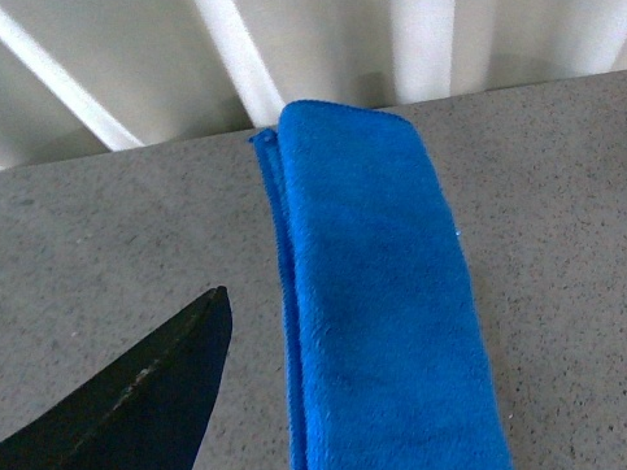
Relative to the camera, the blue towel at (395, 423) sits at a depth of twenty-one centimetres.
For pointing at the blue towel, the required shift in the wrist image is down.
